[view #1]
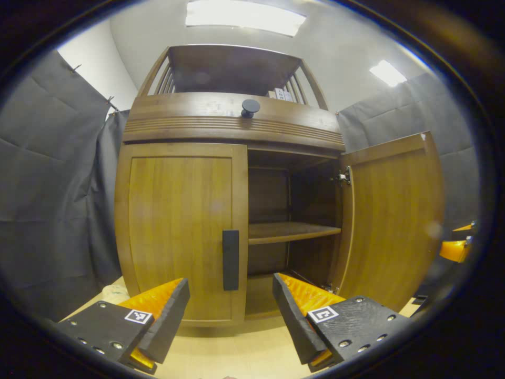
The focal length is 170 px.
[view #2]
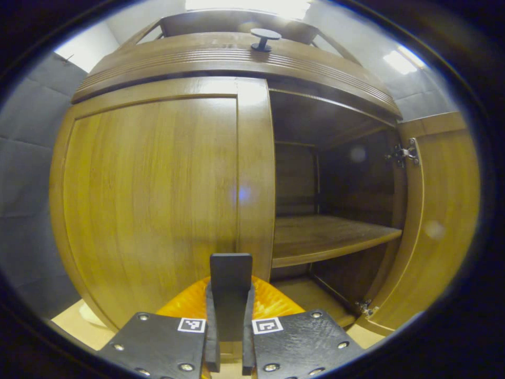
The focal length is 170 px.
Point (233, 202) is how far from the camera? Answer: Close to 144 mm.
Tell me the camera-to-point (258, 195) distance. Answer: Looks like 146 mm.
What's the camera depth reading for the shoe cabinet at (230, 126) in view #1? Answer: About 331 mm from the camera.
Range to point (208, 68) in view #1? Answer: About 560 mm from the camera.
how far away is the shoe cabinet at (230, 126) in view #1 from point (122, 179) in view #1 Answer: About 263 mm apart.
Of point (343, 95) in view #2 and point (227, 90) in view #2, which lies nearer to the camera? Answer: Should be point (227, 90) in view #2.
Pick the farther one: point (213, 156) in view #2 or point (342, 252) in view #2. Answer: Point (342, 252) in view #2 is the more distant one.
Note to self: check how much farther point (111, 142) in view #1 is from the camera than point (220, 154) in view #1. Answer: Approximately 504 mm.
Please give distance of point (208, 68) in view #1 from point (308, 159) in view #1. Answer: 631 mm or so.
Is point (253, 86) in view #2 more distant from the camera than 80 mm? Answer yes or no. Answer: yes
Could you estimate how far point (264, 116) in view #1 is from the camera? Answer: Roughly 353 mm from the viewpoint.
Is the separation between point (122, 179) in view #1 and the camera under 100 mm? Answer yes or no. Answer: no
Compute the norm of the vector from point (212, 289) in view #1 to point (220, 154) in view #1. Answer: Best guess: 332 mm.
